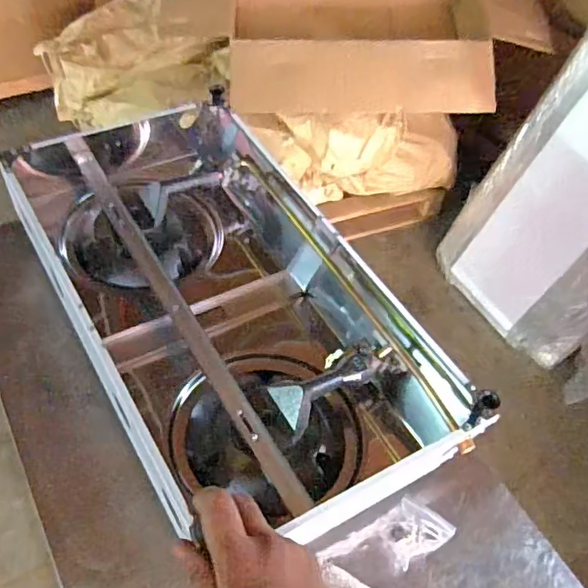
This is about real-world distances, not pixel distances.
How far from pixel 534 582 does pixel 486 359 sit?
1292 mm

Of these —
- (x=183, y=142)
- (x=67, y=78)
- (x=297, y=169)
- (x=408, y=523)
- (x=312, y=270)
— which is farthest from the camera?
(x=67, y=78)

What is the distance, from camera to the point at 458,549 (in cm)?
70.0

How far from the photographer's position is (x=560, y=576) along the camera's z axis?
27.29 inches

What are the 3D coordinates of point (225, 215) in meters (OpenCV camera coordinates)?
(-0.130, -0.130, 1.034)

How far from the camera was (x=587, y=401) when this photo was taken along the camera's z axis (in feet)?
5.65

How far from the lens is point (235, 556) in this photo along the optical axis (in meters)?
0.33

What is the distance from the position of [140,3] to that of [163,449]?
5.650 ft

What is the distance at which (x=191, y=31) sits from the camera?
79.10 inches

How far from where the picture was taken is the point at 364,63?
1722 millimetres

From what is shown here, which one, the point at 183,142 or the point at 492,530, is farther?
the point at 183,142

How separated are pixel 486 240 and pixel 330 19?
3.033ft

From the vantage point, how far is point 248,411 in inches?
26.68

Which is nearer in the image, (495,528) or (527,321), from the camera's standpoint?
(495,528)

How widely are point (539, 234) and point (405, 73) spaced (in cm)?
62.3

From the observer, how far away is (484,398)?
0.66 metres

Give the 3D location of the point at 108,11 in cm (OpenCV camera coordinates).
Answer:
(-61.5, -89.2, 194.5)

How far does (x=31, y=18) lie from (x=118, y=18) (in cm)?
54.1

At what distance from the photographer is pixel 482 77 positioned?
5.630 feet

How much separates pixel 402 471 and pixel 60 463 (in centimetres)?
45.3

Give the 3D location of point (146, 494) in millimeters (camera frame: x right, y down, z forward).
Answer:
(-206, 281, 715)

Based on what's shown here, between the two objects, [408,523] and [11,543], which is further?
[11,543]

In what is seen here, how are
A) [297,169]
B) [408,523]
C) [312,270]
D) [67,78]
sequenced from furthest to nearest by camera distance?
[67,78], [297,169], [312,270], [408,523]
